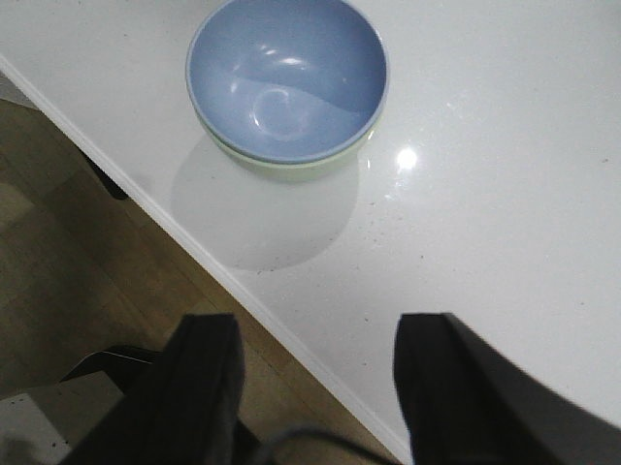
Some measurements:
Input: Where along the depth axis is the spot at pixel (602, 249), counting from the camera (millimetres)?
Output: It's 346 mm away.
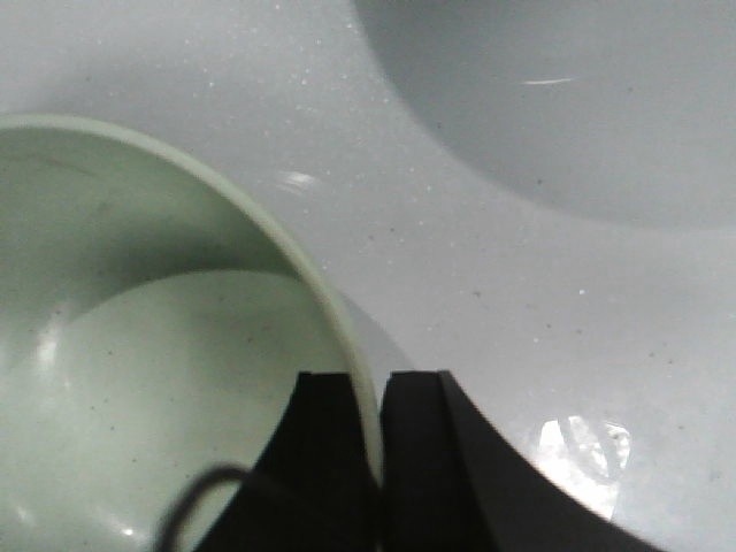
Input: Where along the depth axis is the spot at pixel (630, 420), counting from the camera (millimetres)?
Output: It's 153 mm away.
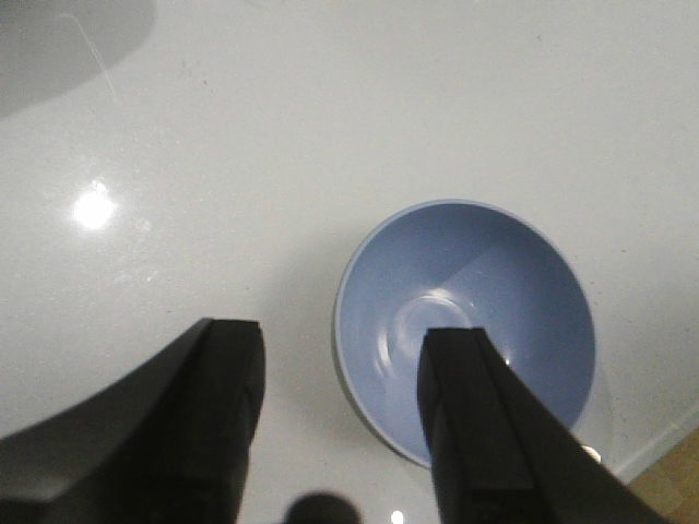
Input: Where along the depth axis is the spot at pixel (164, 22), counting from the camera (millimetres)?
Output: It's 383 mm away.
